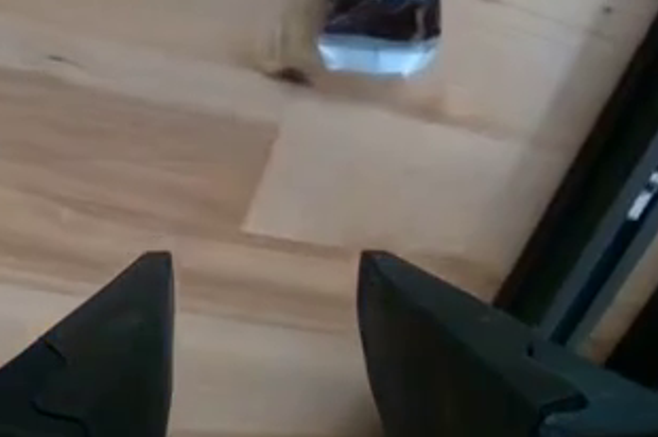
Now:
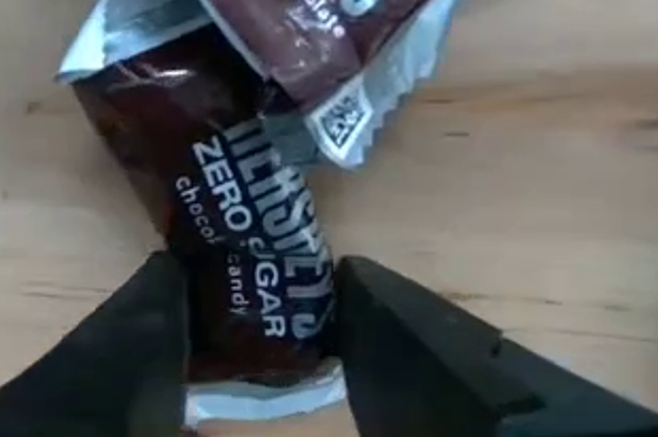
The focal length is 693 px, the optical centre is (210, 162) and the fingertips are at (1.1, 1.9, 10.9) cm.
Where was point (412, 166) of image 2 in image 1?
out of view
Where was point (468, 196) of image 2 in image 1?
out of view
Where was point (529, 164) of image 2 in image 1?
out of view
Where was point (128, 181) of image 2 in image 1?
out of view
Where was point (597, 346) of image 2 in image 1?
[546, 47]
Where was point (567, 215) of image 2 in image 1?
out of view
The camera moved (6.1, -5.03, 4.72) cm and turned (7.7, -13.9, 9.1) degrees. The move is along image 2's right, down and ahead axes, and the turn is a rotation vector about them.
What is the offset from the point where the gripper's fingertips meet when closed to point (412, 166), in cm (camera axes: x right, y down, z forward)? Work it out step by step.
Same point in image 1: out of view, so can't triangulate
Depth by eye ≈ 9.3 cm
Right of the camera = (x - centre x) × depth / focal length = (412 - 210) × 9.3 / 693 = 2.7 cm
Down from the camera = (y - centre y) × depth / focal length = (166 - 162) × 9.3 / 693 = 0.1 cm
Offset = (right, down, depth) - fingertips = (2.7, 0.1, 9.3) - (1.1, 1.9, 10.9) = (1.6, -1.8, -1.6) cm
Is that point where the fingertips would close? no
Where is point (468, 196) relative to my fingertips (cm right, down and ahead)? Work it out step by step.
Same point in image 1: out of view, so can't triangulate
Depth by eye ≈ 9.4 cm
Right of the camera = (x - centre x) × depth / focal length = (468 - 210) × 9.4 / 693 = 3.5 cm
Down from the camera = (y - centre y) × depth / focal length = (196 - 162) × 9.4 / 693 = 0.5 cm
Offset = (right, down, depth) - fingertips = (3.5, 0.5, 9.4) - (1.1, 1.9, 10.9) = (2.4, -1.4, -1.5) cm
Is that point where the fingertips would close? no
